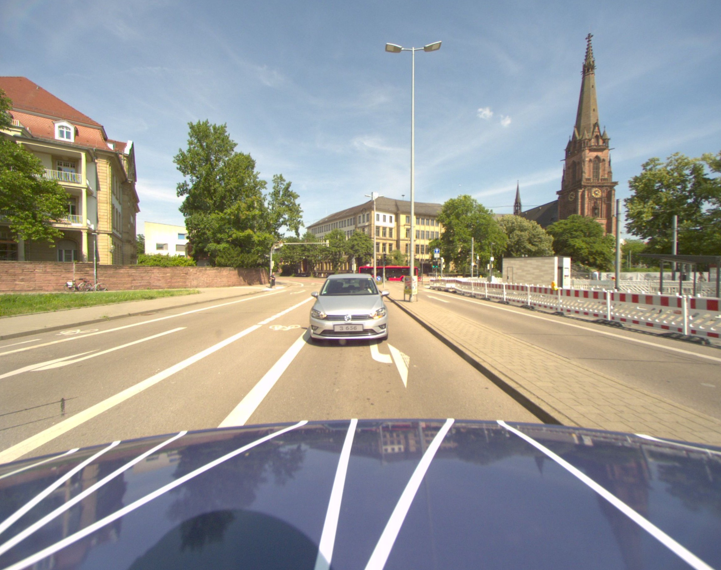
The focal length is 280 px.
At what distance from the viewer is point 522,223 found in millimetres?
66754

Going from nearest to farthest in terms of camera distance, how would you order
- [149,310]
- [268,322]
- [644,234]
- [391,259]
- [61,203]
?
[268,322]
[149,310]
[61,203]
[644,234]
[391,259]

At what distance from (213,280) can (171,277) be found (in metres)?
4.36

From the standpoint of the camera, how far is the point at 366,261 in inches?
2830

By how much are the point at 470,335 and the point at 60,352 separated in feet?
31.4

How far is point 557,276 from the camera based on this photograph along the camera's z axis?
2022 centimetres

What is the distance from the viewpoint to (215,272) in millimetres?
30967

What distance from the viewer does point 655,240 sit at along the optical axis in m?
44.1

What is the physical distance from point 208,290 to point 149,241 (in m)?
65.5

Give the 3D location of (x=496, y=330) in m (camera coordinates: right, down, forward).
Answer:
(3.87, 1.29, 8.26)

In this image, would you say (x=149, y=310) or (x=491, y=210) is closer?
(x=149, y=310)

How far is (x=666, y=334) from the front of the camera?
299 inches

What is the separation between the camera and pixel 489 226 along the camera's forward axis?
64327 millimetres

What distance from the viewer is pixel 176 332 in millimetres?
8604

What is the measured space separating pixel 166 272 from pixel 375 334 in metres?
27.7

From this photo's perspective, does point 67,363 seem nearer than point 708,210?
Yes

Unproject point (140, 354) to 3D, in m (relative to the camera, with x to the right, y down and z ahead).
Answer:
(-4.87, 1.52, 6.24)

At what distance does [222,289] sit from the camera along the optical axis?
95.6ft

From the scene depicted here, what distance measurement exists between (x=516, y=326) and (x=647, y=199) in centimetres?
6065

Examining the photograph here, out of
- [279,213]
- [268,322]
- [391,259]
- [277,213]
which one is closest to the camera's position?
[268,322]

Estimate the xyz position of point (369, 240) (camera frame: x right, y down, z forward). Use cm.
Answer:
(224, -1139, 7233)

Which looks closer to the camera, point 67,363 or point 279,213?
point 67,363

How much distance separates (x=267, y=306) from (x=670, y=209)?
198ft
